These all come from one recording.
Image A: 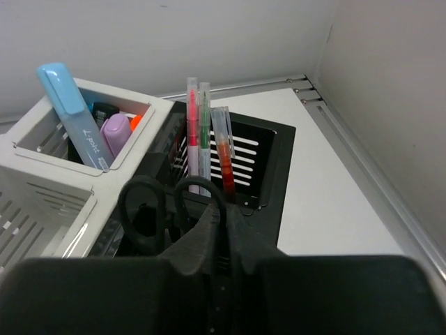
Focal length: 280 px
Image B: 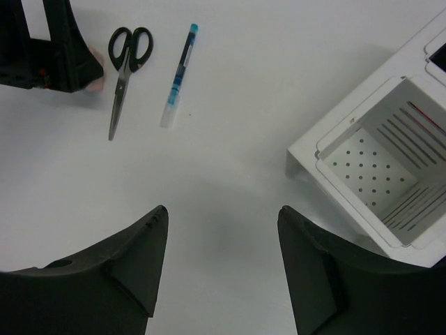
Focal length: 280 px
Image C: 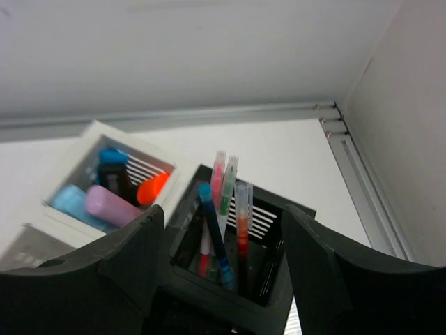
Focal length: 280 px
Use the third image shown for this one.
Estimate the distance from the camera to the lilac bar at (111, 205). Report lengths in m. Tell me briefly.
0.215 m or so.
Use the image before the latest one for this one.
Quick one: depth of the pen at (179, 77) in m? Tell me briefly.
0.343 m.
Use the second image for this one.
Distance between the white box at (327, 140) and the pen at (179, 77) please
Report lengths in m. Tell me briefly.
approx 0.230 m
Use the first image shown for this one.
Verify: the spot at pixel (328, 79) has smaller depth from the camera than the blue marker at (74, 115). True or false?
false
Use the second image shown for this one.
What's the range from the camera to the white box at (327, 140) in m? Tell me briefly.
Depth: 0.175 m.
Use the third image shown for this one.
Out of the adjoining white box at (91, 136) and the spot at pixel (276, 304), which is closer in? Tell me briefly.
The spot at pixel (276, 304), I think.
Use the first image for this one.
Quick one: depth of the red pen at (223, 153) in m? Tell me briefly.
Roughly 0.229 m from the viewpoint.
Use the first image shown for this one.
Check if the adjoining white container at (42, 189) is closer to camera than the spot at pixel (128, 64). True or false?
true
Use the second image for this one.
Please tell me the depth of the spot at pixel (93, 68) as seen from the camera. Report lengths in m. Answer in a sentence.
Its depth is about 0.335 m.
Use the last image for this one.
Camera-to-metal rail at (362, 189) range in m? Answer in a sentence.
That's 0.417 m.
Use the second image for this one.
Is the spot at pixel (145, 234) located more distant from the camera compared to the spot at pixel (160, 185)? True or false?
false
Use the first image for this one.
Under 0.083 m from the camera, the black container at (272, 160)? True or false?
false
